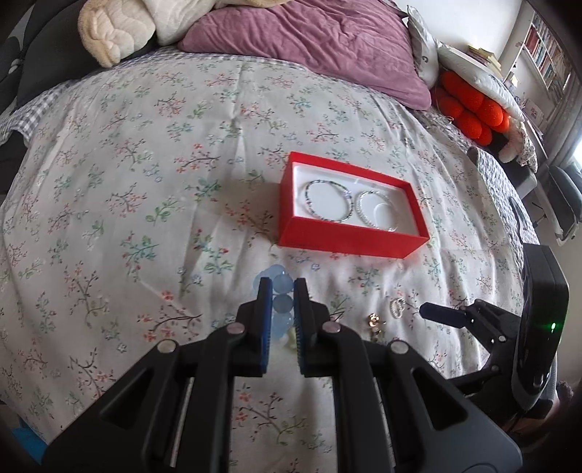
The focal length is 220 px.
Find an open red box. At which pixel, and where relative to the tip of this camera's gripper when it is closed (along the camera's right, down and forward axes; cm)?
(346, 239), offset (6.9, -2.4, 10.0)

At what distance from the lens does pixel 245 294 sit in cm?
20.2

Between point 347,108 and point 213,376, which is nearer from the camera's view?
point 213,376

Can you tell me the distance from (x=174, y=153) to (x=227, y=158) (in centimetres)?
7.4

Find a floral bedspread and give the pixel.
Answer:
[145,181]

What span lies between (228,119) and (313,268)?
26.1cm

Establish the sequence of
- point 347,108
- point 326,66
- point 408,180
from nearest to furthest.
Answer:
point 408,180
point 347,108
point 326,66

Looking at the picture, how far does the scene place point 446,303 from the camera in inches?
10.02

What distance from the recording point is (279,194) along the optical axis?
0.279 m

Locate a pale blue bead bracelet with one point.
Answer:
(282,303)

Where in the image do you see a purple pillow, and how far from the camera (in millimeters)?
[309, 39], 448 millimeters

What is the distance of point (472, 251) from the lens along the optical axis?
315 mm

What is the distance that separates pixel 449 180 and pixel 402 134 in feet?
0.512

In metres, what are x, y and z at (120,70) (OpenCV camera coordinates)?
(-0.397, -0.392, 0.335)

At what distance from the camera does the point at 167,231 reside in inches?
8.35

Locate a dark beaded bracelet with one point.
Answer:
[327,203]

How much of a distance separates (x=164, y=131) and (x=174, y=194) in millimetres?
126

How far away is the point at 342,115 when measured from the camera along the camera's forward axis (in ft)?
1.256

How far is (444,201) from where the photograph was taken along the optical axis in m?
0.368

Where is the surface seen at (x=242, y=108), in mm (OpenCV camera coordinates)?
(-65, -199, 328)

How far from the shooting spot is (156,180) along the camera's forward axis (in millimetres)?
242

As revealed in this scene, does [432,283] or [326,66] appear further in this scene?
[326,66]
